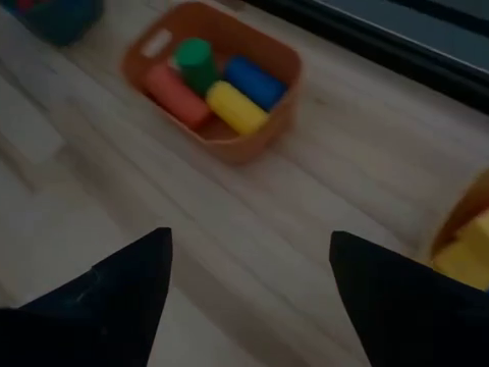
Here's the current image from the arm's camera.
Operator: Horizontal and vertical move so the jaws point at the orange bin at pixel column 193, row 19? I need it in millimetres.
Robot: Approximately 41mm left and 94mm up.
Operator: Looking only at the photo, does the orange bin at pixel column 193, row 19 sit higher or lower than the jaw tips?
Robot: In the photo, the orange bin at pixel column 193, row 19 appears higher than the jaw tips.
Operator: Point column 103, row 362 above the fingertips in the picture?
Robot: No.
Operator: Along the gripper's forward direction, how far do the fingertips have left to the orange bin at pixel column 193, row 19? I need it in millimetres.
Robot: About 263mm along the axis.
